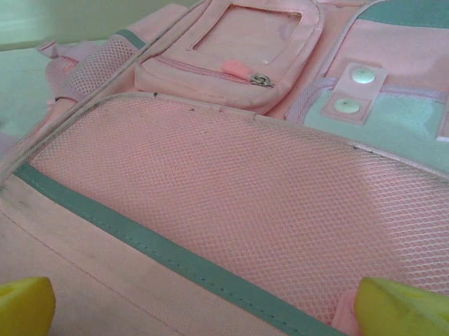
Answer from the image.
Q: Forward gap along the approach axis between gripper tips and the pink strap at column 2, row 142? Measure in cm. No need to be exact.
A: Approximately 18 centimeters
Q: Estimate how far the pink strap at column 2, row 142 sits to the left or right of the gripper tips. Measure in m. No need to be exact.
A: 0.17 meters left
